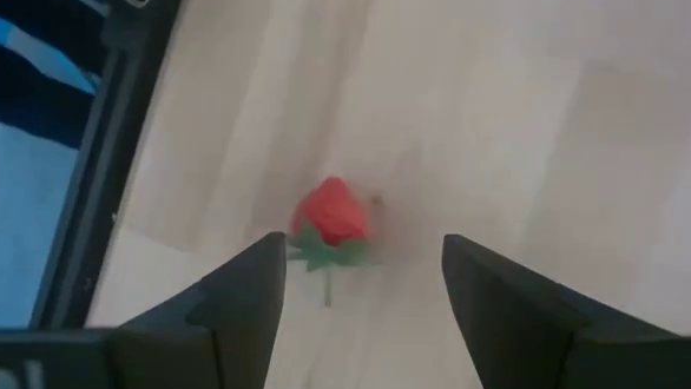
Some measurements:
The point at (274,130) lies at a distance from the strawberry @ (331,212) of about 5.2 centimetres.
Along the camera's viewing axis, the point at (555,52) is 16.9 centimetres out.
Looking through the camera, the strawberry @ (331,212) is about 16.9 centimetres away.
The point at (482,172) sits 17.3 centimetres from the camera.
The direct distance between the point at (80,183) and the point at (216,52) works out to 10.1 centimetres.
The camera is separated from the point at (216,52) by 19.1 centimetres.
